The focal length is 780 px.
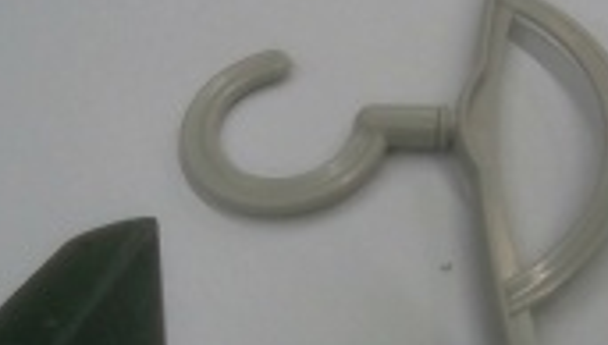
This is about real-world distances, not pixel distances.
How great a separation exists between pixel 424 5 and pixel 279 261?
11.3 centimetres

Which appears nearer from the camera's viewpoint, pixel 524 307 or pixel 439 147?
pixel 524 307

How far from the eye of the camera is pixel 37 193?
9.33 inches

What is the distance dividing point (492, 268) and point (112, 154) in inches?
4.74

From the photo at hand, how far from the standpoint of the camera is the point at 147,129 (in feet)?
0.816

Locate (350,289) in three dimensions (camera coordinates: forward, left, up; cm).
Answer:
(20.9, -1.3, -3.2)

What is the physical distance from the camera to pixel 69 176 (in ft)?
0.787

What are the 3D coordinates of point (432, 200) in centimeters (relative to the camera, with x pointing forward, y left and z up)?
(22.5, -3.8, -0.9)

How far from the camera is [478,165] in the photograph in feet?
0.737

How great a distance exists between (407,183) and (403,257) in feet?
0.085

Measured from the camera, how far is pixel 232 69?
10.17 inches

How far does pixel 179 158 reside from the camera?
23.9cm

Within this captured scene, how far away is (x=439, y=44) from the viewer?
0.262 metres

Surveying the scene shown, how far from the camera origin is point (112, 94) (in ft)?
0.849

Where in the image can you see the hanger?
(520, 144)

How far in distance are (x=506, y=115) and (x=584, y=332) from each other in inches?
2.99

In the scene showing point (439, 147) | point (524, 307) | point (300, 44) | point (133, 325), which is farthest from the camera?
point (300, 44)

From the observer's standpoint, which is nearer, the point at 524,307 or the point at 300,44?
the point at 524,307
